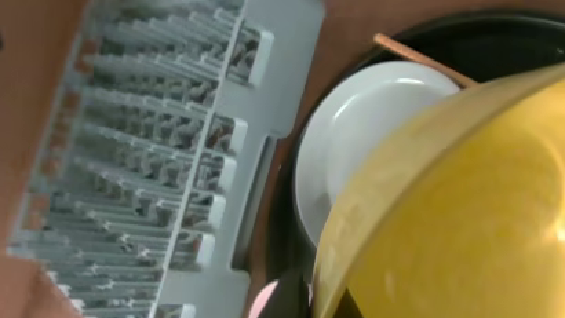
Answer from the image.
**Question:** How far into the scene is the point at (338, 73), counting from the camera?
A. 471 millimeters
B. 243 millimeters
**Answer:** A

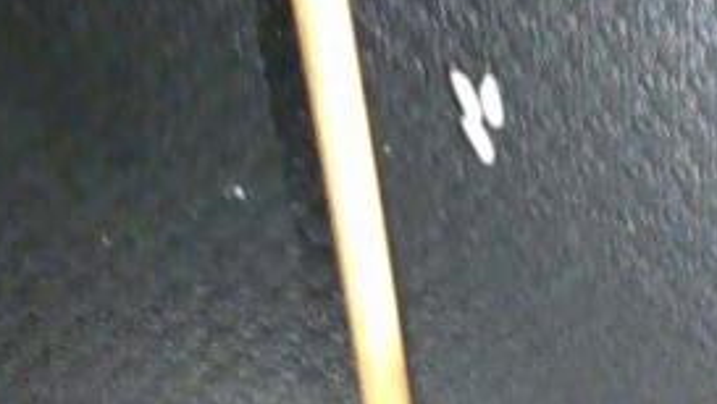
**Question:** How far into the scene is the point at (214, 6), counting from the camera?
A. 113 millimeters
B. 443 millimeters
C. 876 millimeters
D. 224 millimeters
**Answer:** A

